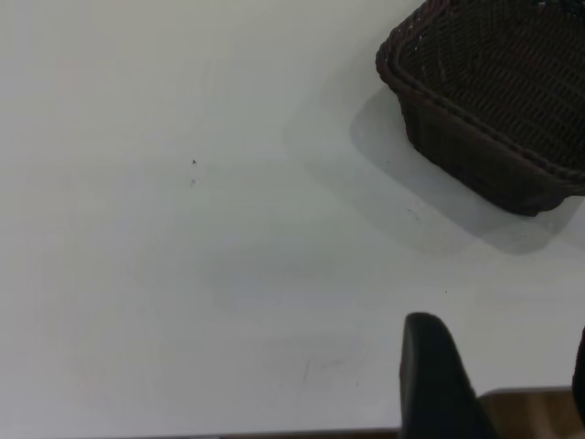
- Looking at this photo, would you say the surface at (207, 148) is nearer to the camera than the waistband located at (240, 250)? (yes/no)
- Not found.
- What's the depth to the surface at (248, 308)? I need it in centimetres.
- 45 cm.
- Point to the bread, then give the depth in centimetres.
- Bread not visible.
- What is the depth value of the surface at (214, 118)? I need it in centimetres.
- 53 cm.
